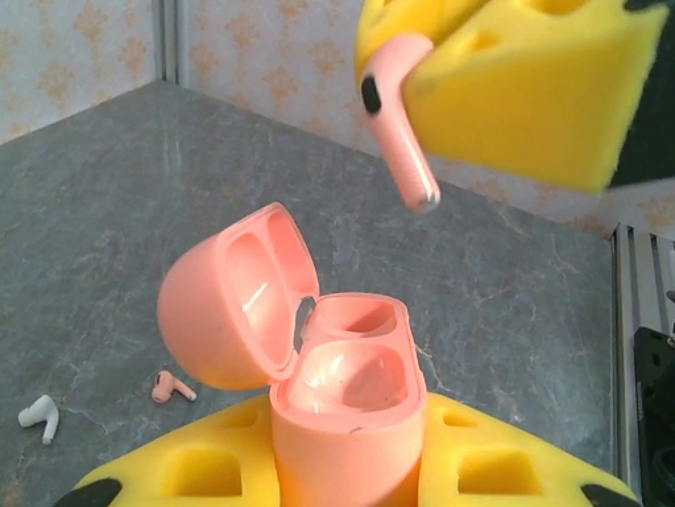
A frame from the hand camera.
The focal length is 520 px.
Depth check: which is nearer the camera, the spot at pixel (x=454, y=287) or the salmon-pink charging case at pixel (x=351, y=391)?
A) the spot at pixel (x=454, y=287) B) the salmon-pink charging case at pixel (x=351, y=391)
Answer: B)
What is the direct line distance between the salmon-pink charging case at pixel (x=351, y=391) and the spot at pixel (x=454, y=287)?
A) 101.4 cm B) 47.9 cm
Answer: B)
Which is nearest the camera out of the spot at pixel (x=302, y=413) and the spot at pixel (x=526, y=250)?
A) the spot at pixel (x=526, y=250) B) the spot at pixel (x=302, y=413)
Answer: B)
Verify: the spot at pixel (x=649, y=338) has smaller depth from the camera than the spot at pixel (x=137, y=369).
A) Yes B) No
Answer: B)
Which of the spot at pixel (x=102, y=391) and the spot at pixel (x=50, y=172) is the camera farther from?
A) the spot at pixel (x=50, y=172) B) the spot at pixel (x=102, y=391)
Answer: A)
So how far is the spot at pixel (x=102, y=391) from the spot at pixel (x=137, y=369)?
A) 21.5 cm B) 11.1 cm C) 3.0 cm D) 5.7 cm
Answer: C)
